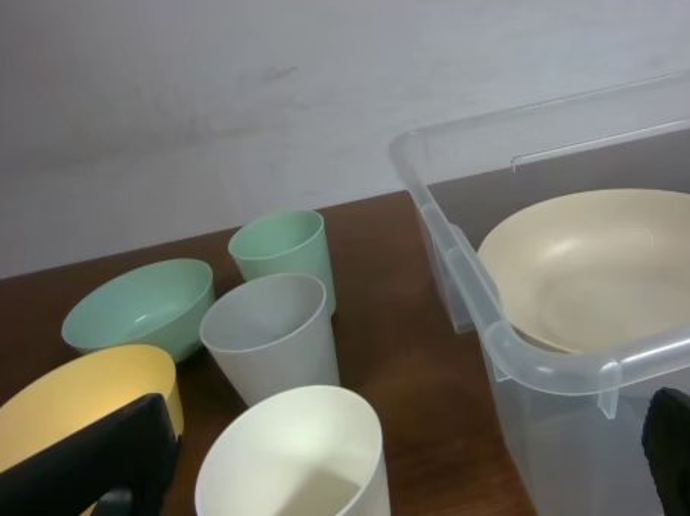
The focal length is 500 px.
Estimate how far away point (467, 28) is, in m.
0.563
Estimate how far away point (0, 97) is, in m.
0.519
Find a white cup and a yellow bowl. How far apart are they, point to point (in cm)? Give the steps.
White cup: at (266, 327), depth ≈ 33.3 cm
Yellow bowl: at (107, 378), depth ≈ 34.0 cm
Gap in the image plane ≈ 12.0 cm
Depth gap = 34.0 - 33.3 = 0.7 cm
Straight-line distance = √(gap in the image plane² + depth gap²) = √(12.0² + 0.7²) = 12.0 cm
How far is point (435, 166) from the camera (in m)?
0.393
